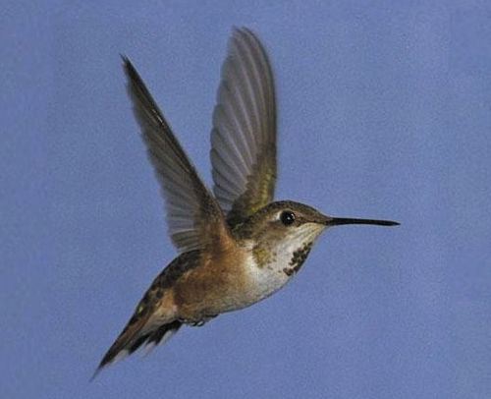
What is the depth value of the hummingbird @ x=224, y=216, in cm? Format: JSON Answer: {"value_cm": 34.2}
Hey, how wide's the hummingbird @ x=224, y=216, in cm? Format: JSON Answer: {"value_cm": 5.6}
